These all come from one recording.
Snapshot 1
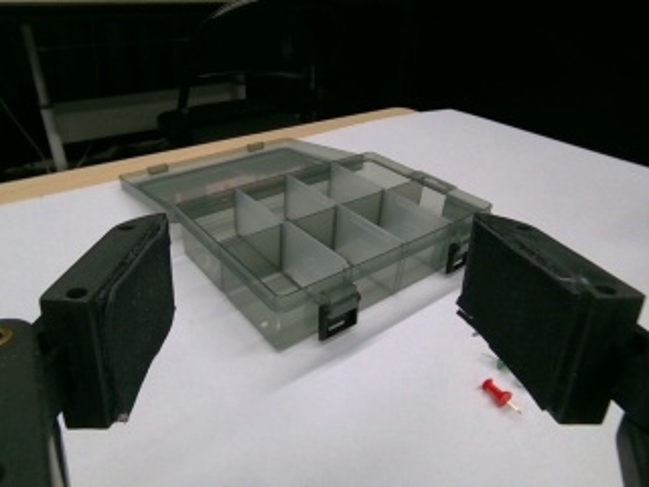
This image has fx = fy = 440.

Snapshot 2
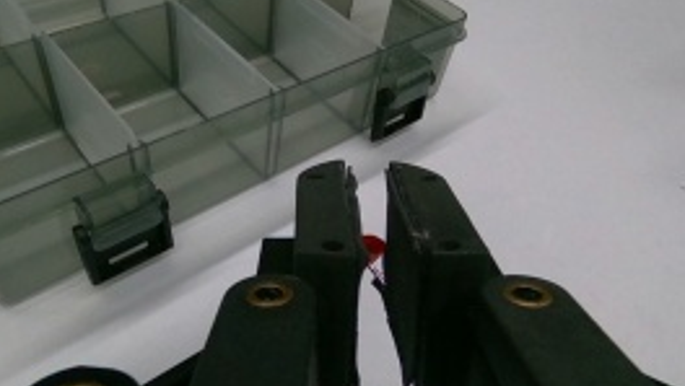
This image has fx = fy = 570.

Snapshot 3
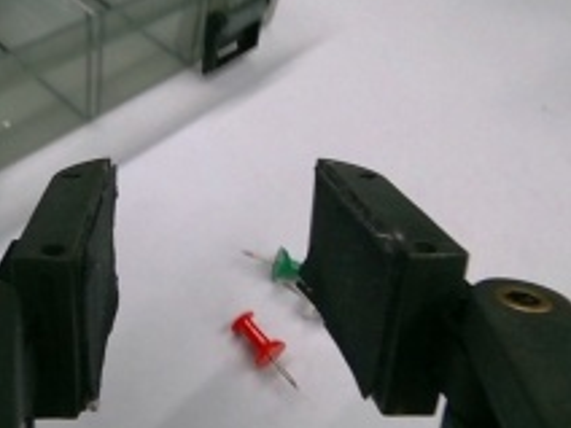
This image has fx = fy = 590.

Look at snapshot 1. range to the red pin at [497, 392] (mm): 235
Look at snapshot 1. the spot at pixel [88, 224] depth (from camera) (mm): 346
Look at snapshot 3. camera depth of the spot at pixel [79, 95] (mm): 170
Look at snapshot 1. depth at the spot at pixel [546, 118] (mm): 800
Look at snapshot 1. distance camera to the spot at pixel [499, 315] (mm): 97
